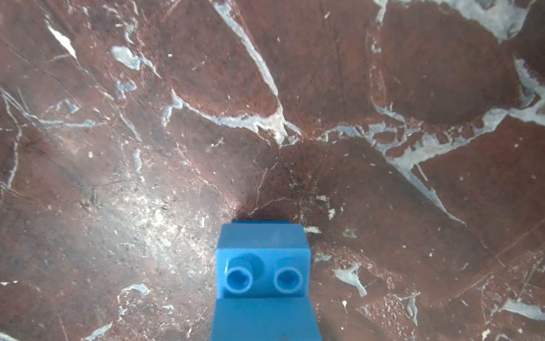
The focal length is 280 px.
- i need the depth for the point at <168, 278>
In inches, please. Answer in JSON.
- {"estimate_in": 6.1}
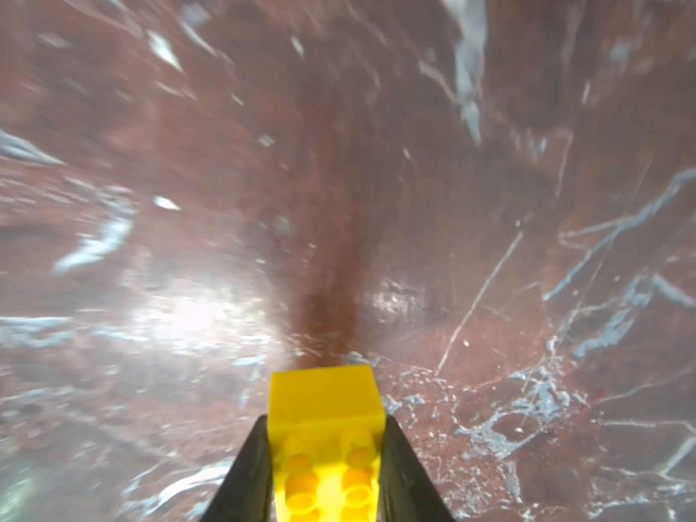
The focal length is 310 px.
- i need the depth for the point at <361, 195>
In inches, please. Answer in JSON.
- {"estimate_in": 3.9}
